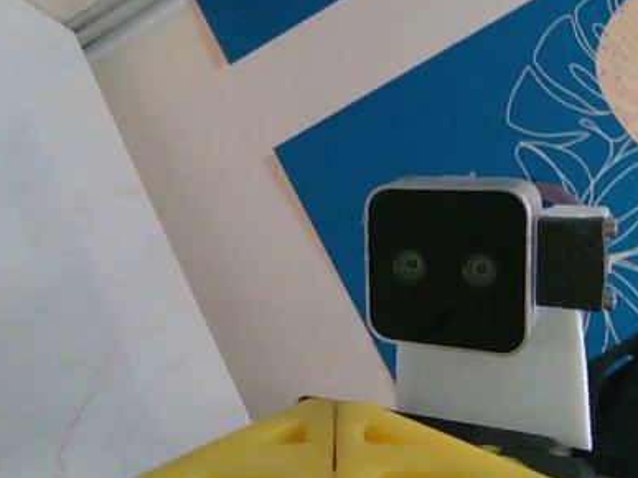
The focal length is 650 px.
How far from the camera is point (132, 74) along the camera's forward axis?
2.424 ft

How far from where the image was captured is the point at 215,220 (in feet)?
2.303

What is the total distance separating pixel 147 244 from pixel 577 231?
19.44 inches

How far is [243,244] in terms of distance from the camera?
27.29 inches

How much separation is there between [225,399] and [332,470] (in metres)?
0.534

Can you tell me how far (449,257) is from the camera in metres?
0.162

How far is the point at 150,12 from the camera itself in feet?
2.396

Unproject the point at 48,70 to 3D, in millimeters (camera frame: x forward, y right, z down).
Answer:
(589, -250, -156)

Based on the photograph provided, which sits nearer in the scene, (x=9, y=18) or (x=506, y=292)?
(x=506, y=292)

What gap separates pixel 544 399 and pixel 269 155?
0.556 metres

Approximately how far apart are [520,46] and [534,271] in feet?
1.844

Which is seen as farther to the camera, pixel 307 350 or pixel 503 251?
pixel 307 350

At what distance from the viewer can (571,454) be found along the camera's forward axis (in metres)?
0.163

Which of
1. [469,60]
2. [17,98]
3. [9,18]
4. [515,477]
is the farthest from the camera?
[469,60]

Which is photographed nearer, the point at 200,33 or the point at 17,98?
the point at 17,98

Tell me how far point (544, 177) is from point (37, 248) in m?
0.464

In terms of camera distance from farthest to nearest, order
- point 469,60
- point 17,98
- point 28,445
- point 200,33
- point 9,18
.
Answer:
point 200,33
point 469,60
point 9,18
point 17,98
point 28,445

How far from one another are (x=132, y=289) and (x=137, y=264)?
37 millimetres

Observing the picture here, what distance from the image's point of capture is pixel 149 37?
0.739 m

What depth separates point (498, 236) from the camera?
0.519 feet

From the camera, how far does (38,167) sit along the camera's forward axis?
0.487m

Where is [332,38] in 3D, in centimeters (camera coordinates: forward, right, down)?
(69.6, 1.4, -21.9)

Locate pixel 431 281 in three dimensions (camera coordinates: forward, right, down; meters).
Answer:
(0.164, 0.028, 0.010)
